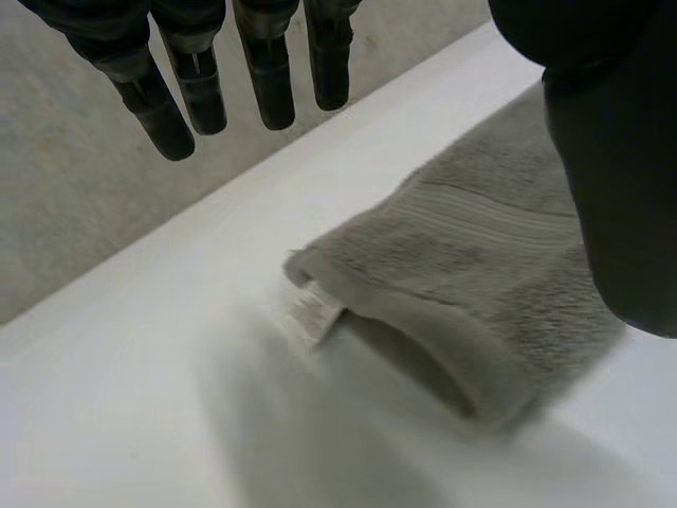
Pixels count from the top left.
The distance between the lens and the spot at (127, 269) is 50.2 centimeters.
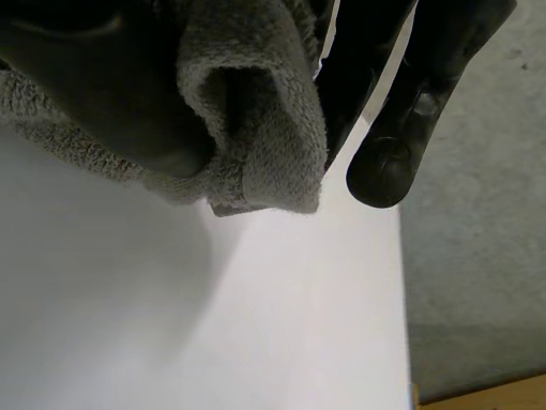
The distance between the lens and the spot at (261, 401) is 20.3 centimeters.
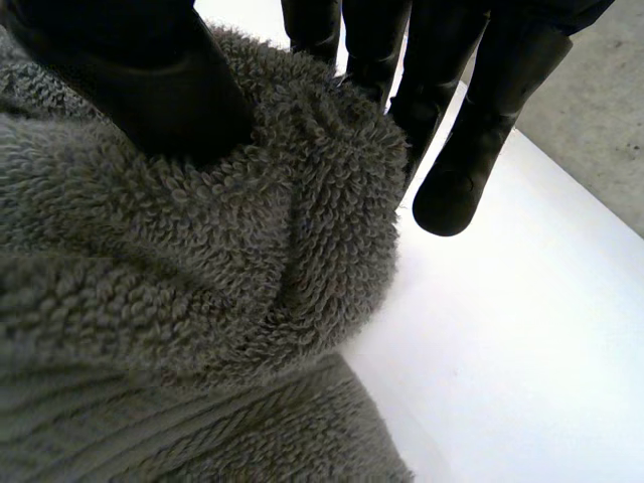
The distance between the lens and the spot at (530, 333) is 33.5 centimeters.
